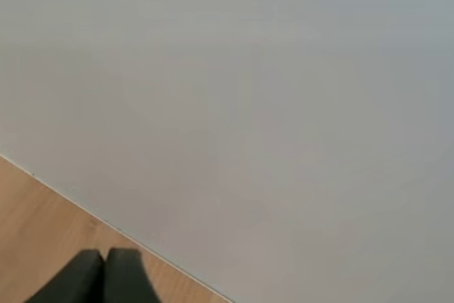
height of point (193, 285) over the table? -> 0.000 m
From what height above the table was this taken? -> 0.443 m
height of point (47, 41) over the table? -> 0.173 m
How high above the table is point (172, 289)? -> 0.000 m
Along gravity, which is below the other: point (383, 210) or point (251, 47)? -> Point (383, 210)
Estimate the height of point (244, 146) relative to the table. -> 0.188 m
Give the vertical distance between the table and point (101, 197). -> 0.034 m
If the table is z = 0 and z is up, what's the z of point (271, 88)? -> 0.242 m
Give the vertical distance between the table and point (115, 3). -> 0.235 m
